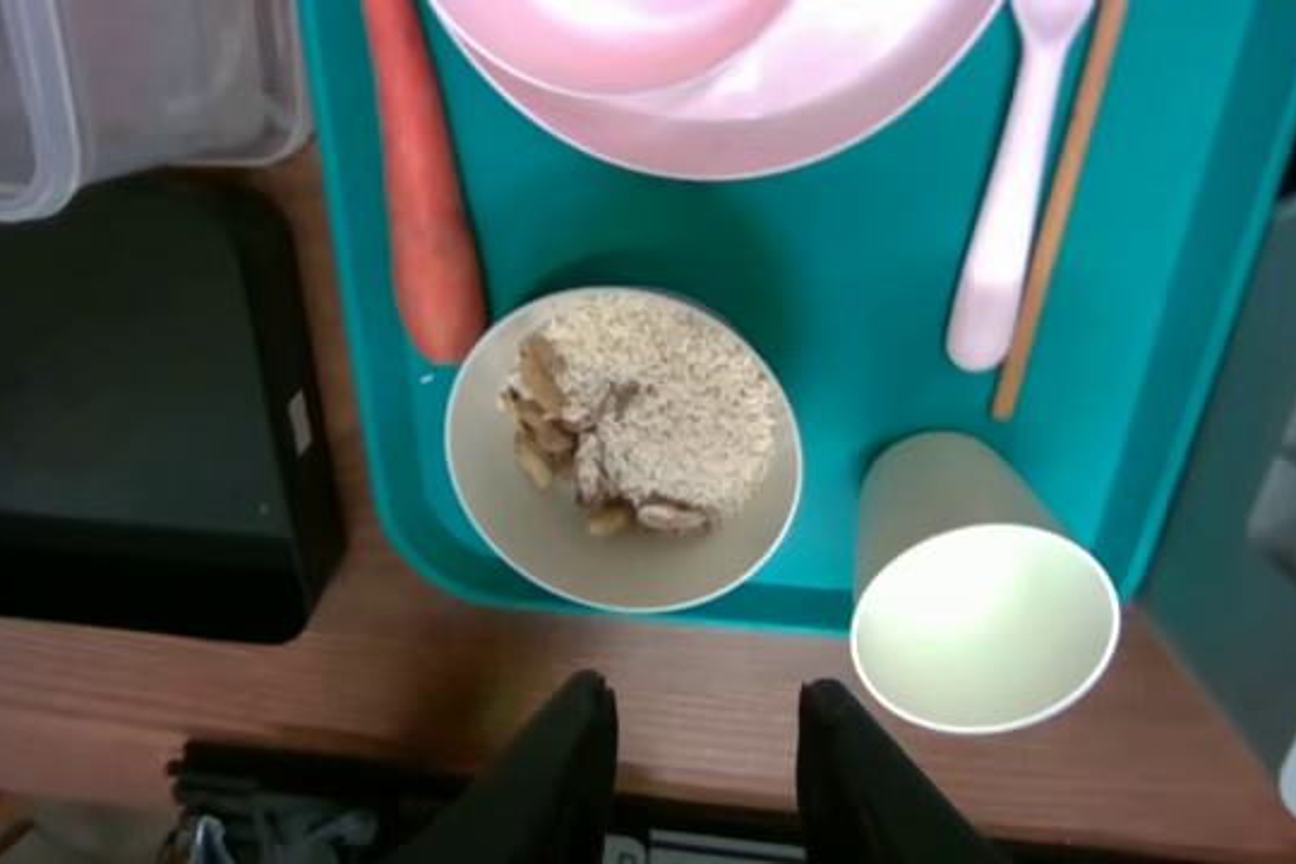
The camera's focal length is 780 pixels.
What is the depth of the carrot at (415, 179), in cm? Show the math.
Actual span ≈ 2.3 cm
Edges: (386, 184), (457, 174)
Span in the image = sqrt((457 - 386)^2 + (184 - 174)^2) = 72 px
Distance from the camera = focal length * actual span / span in the image = 780 * 2.3 / 72 = 24.9 cm
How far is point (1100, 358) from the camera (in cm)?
27.4
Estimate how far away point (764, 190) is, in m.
0.260
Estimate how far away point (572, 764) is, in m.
0.072
